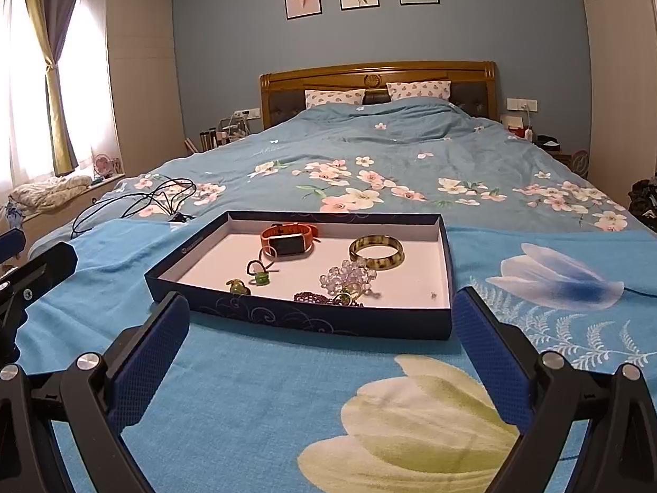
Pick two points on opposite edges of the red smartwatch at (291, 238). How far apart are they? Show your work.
Real size ≈ 6.9 cm
Edges: (261, 242), (316, 235)
Apparent size = √((316 − 261)² + (242 − 235)²) = 55 px
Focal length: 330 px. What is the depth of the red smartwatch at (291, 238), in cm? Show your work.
Distance from the camera = focal length × real size ÷ apparent size = 330 × 6.9 ÷ 55 = 41.4 cm
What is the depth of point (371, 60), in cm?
223.9
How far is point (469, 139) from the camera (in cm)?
138.2
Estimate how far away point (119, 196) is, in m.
1.01
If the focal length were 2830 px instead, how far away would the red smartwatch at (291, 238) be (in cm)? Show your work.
Distance from the camera = focal length × real size ÷ apparent size = 2830 × 6.9 ÷ 55 = 355.0 cm
